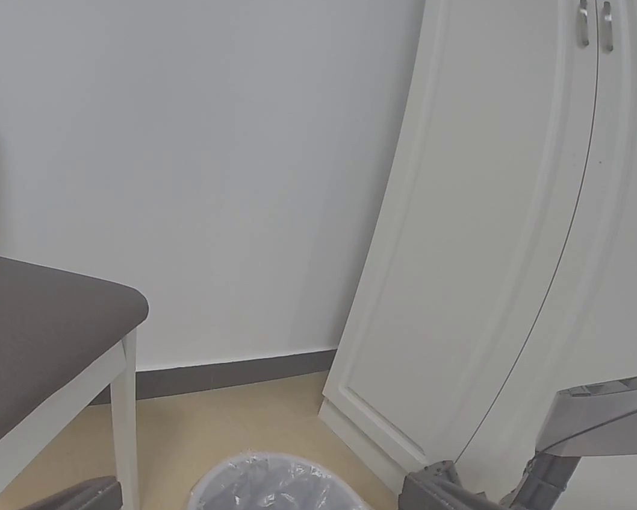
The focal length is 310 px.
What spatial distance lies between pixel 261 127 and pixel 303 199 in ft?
0.72

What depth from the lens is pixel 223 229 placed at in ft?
2.35

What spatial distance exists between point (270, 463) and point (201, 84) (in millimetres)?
714

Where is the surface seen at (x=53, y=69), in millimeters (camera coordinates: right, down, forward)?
(-444, -368, 407)

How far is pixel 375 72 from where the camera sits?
88.8 cm

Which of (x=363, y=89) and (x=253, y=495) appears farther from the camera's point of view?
(x=363, y=89)

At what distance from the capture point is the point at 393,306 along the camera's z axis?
0.68 metres

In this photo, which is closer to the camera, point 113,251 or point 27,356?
point 27,356

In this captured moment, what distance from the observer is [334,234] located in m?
0.96

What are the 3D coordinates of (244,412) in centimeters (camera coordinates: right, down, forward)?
(-19.8, 42.9, 76.4)

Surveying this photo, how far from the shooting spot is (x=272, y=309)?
0.88 metres

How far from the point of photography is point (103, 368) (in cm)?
25.7

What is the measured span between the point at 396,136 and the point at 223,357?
871 millimetres

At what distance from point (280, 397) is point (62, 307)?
0.78 metres

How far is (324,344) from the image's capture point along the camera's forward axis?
1.08 meters

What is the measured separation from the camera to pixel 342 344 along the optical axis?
2.581 ft

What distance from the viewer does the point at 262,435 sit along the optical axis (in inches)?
27.41

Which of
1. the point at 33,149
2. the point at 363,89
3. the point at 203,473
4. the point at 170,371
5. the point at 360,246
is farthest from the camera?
the point at 360,246

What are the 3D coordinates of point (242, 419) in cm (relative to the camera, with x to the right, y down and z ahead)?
(-19.5, 43.3, 73.1)

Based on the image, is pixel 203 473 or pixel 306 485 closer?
pixel 306 485

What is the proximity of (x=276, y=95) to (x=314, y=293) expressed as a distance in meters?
0.57

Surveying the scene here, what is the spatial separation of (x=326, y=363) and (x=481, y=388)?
687 millimetres

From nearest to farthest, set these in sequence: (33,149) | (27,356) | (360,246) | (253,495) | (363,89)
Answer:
1. (27,356)
2. (253,495)
3. (33,149)
4. (363,89)
5. (360,246)
